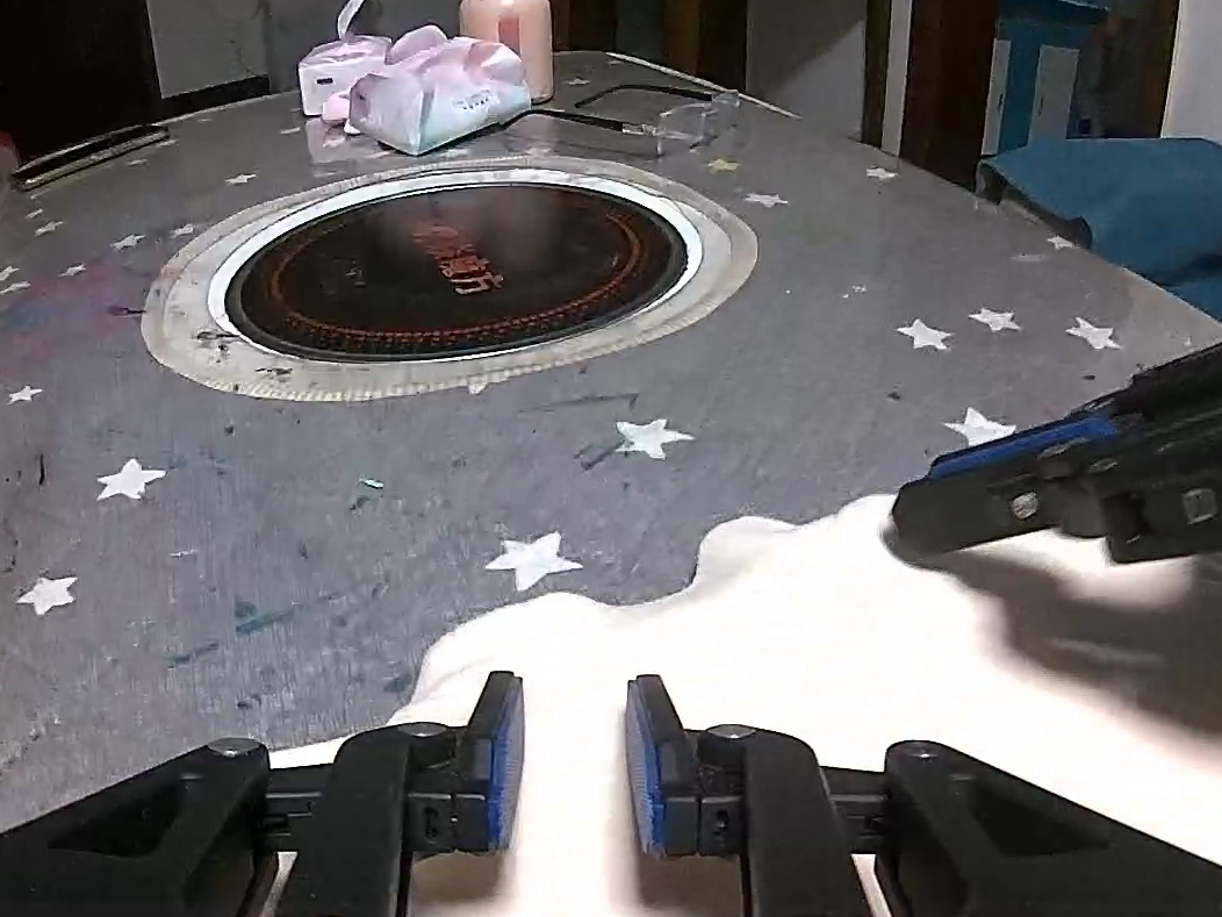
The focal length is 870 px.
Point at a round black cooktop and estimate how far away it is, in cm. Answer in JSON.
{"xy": [455, 272], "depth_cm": 41.6}
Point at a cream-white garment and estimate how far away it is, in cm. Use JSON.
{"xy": [1172, 696], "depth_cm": 16.1}
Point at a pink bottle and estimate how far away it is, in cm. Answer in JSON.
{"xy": [508, 5], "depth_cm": 64.0}
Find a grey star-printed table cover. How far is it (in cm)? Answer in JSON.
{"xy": [62, 566], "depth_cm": 23.9}
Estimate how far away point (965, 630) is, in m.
0.183
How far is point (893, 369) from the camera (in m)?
0.318
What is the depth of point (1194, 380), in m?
0.174
